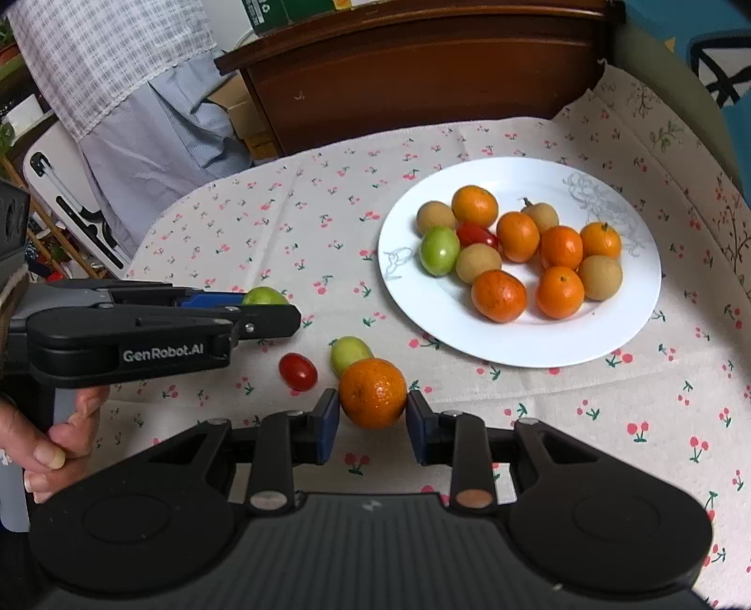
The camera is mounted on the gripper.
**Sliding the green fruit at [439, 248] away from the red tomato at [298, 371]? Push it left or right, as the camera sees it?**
right

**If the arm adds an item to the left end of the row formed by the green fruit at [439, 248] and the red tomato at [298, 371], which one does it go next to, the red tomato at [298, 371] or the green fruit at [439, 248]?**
the red tomato

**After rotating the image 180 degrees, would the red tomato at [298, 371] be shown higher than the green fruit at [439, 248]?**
yes

